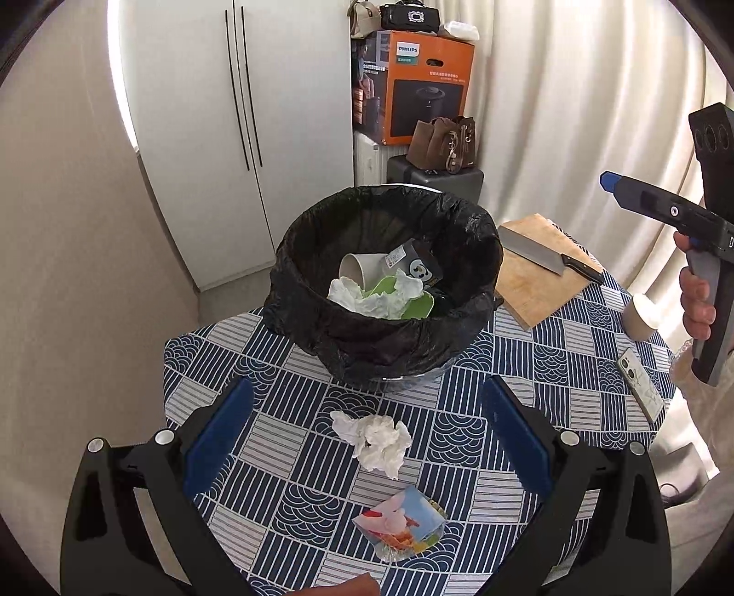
Query: How much distance separates the camera from the tablecloth near (527, 358)? [millimetres]
Result: The depth is 401 millimetres.
Query: Can you estimate how far the tablecloth near (527, 358) is from the point at (328, 241)? [millimetres]
Result: ~362 millimetres
Query: Along the viewing direction, how far away is the point at (275, 234)? [millimetres]
Result: Roughly 1450 millimetres from the viewpoint.
